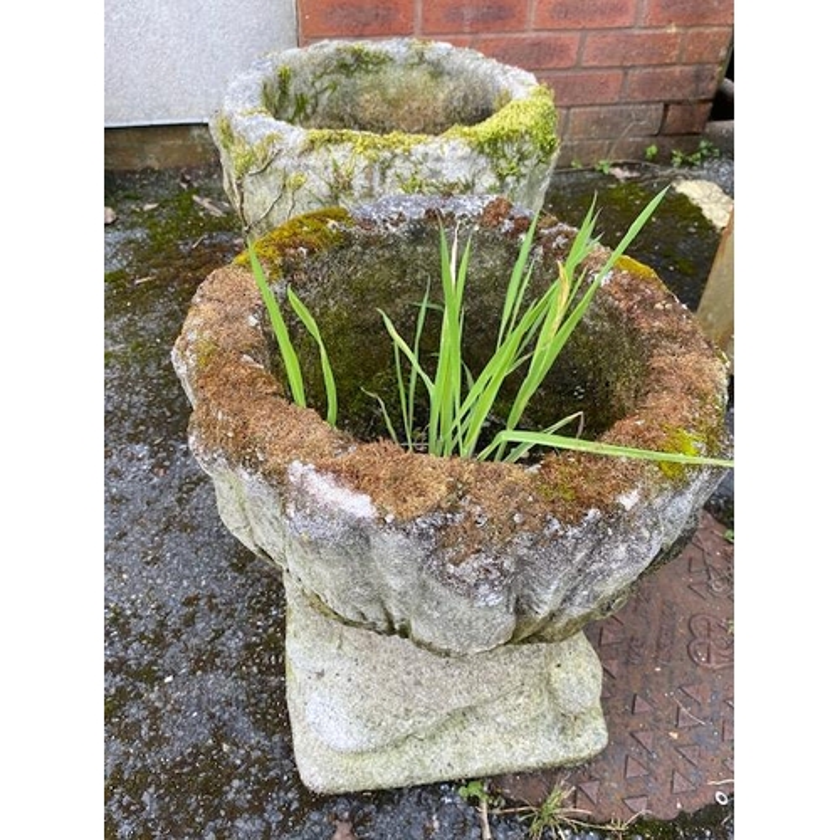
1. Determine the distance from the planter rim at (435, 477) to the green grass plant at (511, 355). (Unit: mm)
Roughly 130 mm
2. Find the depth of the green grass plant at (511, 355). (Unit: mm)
Roughly 974 mm
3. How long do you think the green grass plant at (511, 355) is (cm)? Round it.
Roughly 37 cm
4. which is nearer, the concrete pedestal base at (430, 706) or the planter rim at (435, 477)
The planter rim
